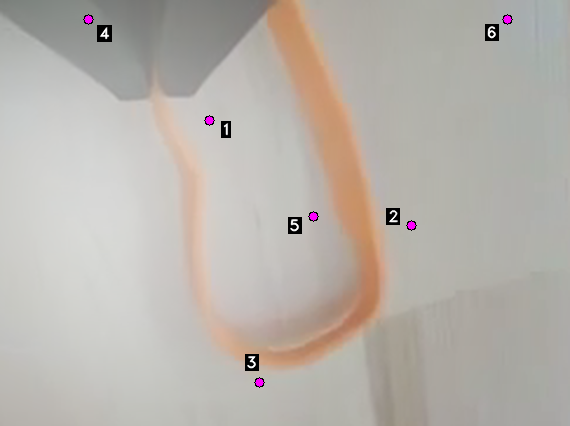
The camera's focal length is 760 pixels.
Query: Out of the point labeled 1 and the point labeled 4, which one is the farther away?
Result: The point labeled 1.
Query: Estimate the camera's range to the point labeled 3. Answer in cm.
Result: Around 13.3 cm.
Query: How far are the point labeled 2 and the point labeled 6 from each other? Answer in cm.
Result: Around 3.7 cm.
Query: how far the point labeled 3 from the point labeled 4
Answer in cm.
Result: Around 7.6 cm.
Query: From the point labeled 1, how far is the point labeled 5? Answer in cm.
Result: Around 2.4 cm.
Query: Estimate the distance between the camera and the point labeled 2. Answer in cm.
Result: Around 13.2 cm.
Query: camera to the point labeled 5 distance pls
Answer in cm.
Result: Around 12.6 cm.
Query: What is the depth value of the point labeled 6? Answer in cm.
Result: Around 12.6 cm.
